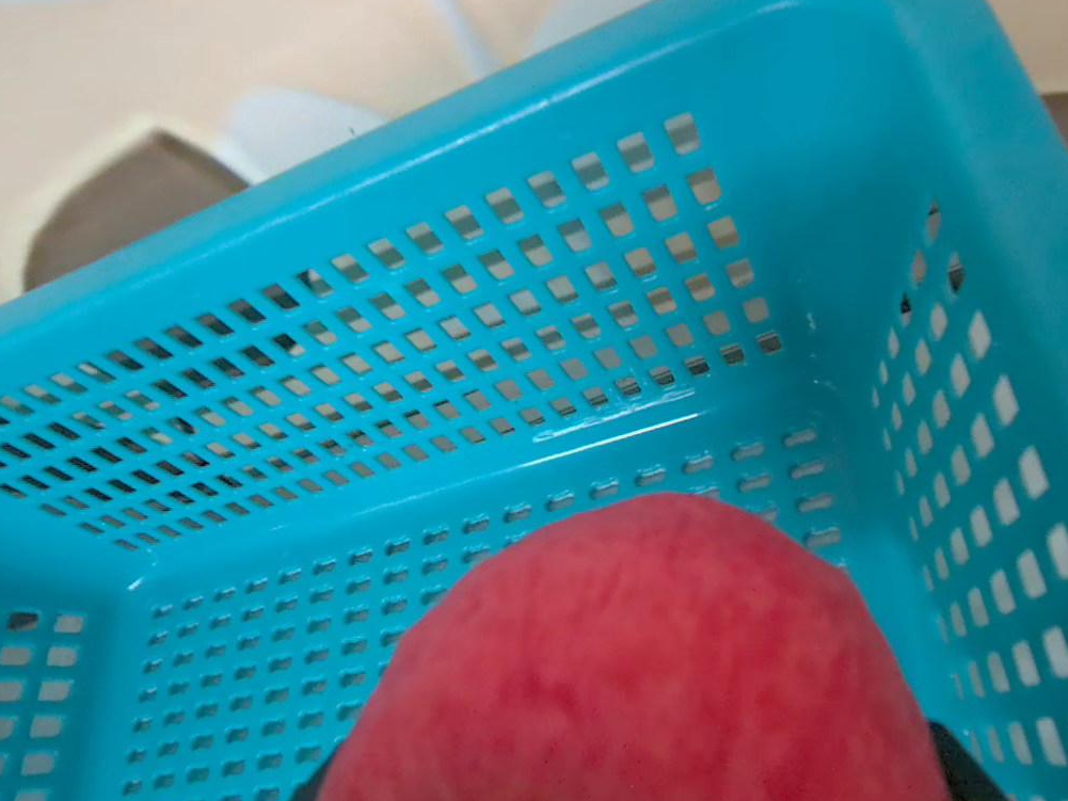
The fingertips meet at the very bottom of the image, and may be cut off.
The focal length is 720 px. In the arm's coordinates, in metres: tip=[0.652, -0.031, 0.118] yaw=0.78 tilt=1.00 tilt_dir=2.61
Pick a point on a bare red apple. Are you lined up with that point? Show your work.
Bare red apple: at (635, 795)
Where the gripper would land, going straight down: (636, 773)
Error right in the image ≈ 0.013 m
Error up in the image ≈ -0.001 m
Image right, in the arm's axes = (cos(yaw), sin(yaw)) = (cos(0.78), sin(0.78)) = (0.711, 0.703)
Image up, in the arm's axes = (-sin(yaw), cos(yaw)) = (-0.703, 0.711)
Move = error right * image right + error up * image up = 0.013 * (0.711, 0.703) + (-0.001) * (-0.703, 0.711) = (0.010, 0.008) m
Goal = tip + move = (0.652, -0.031) + (0.010, 0.008) = (0.662, -0.023) m
Length of the move = sqrt(0.010^2 + 0.008^2) = 0.013 m
Lined up (within 0.02 m)? 0.013 < 0.02, so yes
